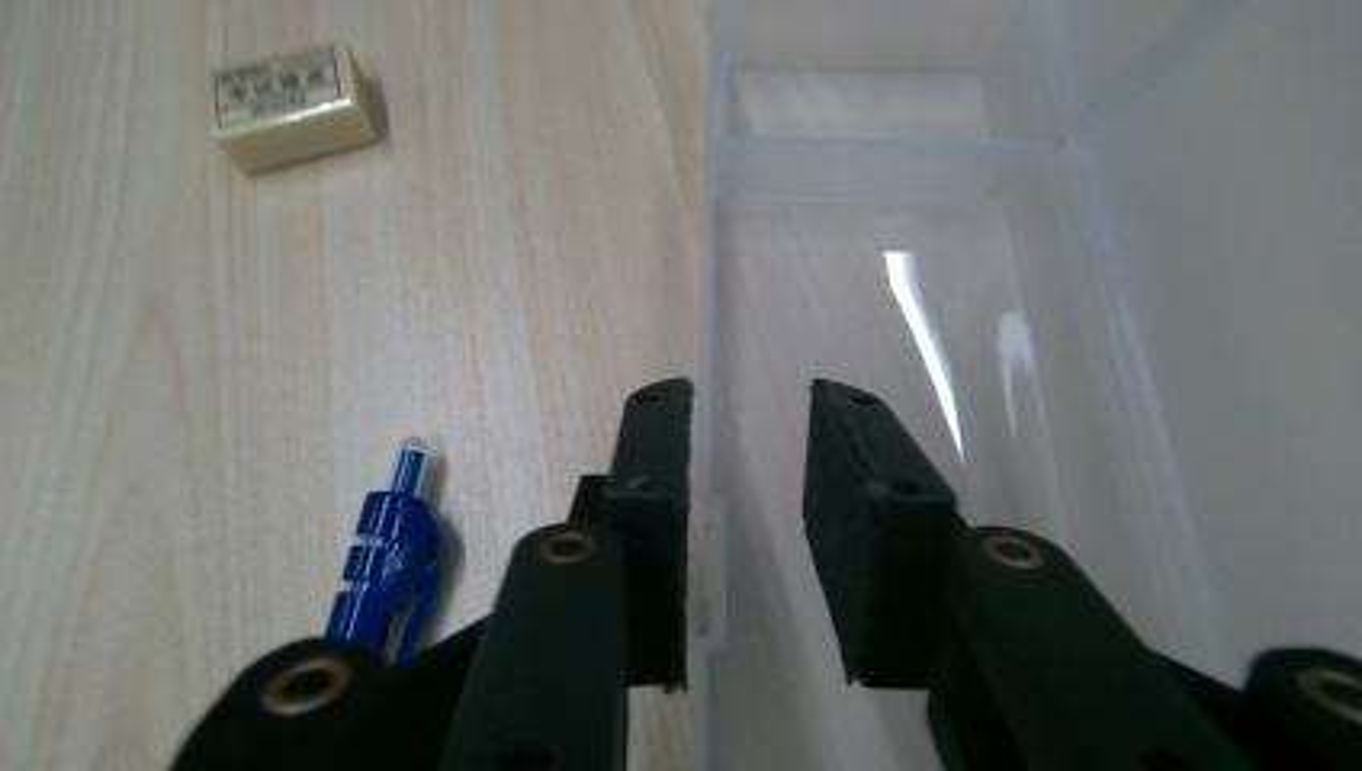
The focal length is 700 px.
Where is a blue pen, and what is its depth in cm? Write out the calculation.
Location: (399, 554)
Endpoints: (356, 539), (442, 568)
Size in the image = sqrt((442 - 356)**2 + (568 - 539)**2) = 91 px
Real size ~ 1.5 cm
Distance from the camera = focal length * real size / size in the image = 700 * 1.5 / 91 = 11.5 cm
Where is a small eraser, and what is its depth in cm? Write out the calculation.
Location: (290, 101)
Endpoints: (214, 125), (368, 92)
Size in the image = sqrt((368 - 214)**2 + (125 - 92)**2) = 157 px
Real size ~ 3.4 cm
Distance from the camera = focal length * real size / size in the image = 700 * 3.4 / 157 = 15.2 cm
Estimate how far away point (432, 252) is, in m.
0.15
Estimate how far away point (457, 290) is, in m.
0.15
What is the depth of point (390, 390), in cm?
14.1
